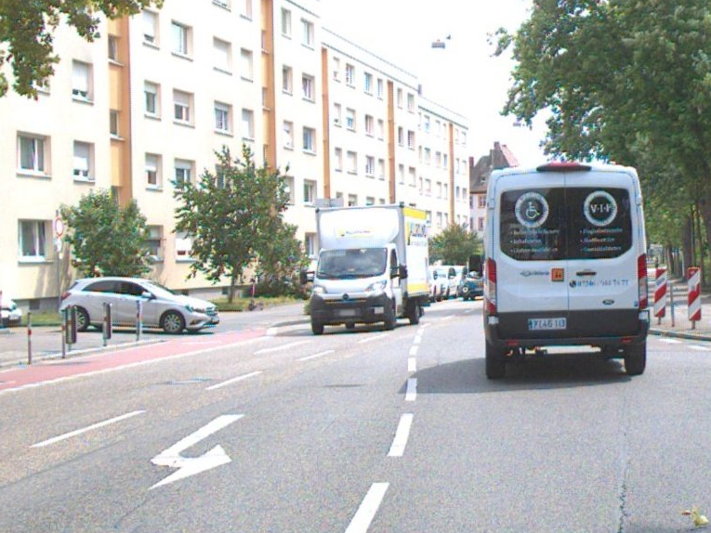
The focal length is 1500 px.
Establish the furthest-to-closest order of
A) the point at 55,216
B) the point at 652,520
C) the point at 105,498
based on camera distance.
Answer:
the point at 55,216
the point at 105,498
the point at 652,520

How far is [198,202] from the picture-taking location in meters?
61.2

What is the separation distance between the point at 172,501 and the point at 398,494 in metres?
1.42

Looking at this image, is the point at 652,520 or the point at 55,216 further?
the point at 55,216

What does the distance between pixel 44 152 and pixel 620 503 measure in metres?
46.0

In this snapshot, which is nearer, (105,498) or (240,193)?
(105,498)

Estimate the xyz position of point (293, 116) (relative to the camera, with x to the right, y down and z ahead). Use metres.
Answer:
(-3.23, -7.54, 80.34)

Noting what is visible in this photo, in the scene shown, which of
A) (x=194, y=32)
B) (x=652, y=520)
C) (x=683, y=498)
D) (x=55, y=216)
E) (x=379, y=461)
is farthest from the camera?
(x=194, y=32)

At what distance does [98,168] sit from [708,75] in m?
22.5

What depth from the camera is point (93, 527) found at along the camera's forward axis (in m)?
8.97

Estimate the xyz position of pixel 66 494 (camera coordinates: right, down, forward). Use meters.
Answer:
(-1.87, 1.42, 10.14)

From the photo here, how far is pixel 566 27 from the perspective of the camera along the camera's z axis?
5396 centimetres

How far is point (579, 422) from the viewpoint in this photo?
1332cm

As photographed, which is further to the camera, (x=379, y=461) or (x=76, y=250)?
(x=76, y=250)

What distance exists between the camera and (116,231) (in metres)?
52.8

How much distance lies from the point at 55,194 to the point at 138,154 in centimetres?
769

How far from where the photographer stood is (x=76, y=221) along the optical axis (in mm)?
52816

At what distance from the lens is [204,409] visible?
16.2 m

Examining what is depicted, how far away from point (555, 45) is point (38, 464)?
4428 cm

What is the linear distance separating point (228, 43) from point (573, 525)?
64086 mm

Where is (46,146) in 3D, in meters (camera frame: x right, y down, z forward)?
(-10.48, -3.94, 53.13)

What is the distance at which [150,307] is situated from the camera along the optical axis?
41745mm

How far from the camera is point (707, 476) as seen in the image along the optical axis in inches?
389
